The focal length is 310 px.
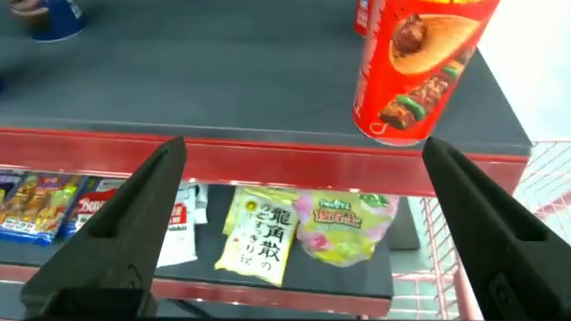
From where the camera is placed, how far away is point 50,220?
62.2 cm

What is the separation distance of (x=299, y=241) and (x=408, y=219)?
66.9 cm

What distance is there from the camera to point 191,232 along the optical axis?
23.89 inches

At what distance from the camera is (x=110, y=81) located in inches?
11.62

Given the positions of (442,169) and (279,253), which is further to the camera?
(279,253)

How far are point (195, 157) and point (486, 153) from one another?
0.737ft

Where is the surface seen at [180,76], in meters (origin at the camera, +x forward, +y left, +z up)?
(0.297, 0.104, 0.082)

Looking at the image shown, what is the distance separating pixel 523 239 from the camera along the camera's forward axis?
80mm

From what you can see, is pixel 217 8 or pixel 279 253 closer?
pixel 217 8

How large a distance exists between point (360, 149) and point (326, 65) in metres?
0.107

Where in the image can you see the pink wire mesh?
[555,175]

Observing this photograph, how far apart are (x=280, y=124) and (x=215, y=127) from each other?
5.3cm

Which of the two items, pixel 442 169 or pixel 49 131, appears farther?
pixel 49 131

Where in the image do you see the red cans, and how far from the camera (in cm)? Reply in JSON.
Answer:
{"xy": [417, 58], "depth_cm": 17.9}

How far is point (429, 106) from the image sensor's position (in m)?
0.205

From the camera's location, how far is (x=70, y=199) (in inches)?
25.75

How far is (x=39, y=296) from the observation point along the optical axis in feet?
0.196

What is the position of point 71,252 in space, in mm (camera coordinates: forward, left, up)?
(69, 49, -21)

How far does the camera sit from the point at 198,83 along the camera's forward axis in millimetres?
289
